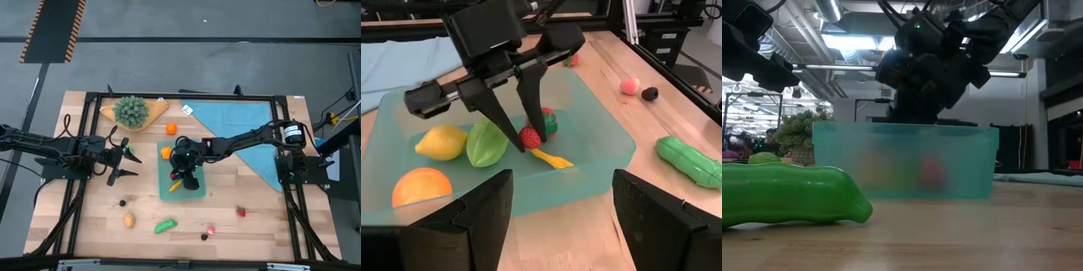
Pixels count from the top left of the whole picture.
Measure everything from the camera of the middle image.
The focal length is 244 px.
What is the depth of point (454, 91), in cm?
22.7
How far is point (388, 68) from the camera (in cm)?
48.2
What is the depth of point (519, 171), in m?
0.294
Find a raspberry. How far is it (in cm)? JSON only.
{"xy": [529, 138], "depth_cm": 25.0}
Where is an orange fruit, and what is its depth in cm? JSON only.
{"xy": [423, 187], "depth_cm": 21.4}
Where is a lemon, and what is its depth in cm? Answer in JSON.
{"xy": [442, 141], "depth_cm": 28.3}
